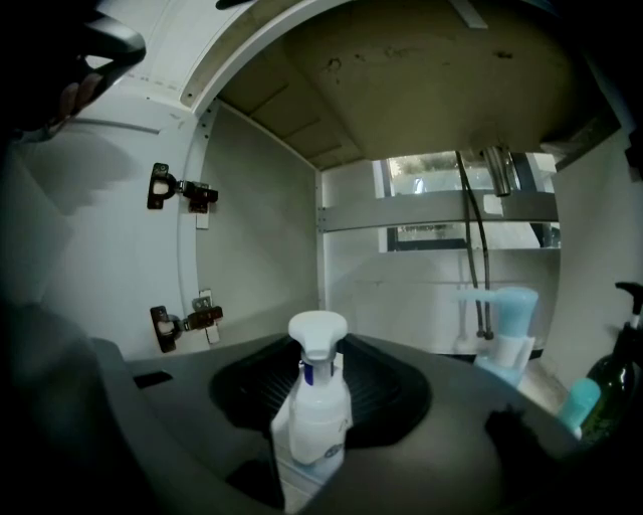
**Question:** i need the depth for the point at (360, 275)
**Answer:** 0.489m

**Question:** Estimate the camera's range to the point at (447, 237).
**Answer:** 0.495m

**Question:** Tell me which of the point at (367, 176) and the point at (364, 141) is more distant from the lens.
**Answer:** the point at (367, 176)

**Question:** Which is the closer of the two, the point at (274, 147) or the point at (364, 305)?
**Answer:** the point at (274, 147)

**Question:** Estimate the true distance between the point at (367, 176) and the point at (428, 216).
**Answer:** 0.233m

